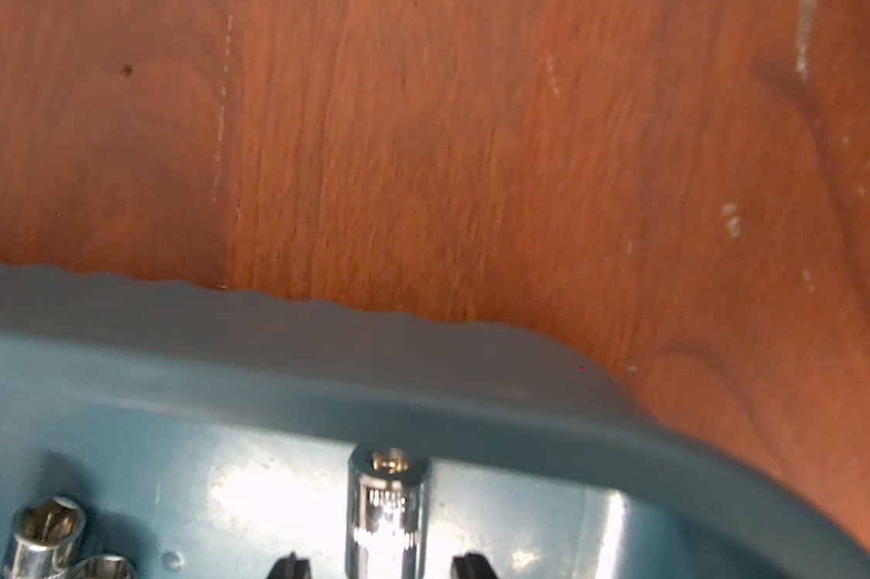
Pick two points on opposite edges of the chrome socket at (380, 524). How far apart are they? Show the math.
Actual size ≈ 1.6 cm
Edges: (347, 523), (425, 526)
Size in pixels = √((425 − 347)² + (526 − 523)²) = 78 px
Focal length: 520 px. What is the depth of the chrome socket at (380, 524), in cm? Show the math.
Distance = focal length × actual size ÷ size in pixels = 520 × 1.6 ÷ 78 = 10.7 cm
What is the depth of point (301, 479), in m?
0.123
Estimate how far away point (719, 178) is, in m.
0.097
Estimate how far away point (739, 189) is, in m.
0.097
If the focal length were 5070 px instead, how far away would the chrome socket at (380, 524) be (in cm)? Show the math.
Distance = focal length × actual size ÷ size in pixels = 5070 × 1.6 ÷ 78 = 104.0 cm
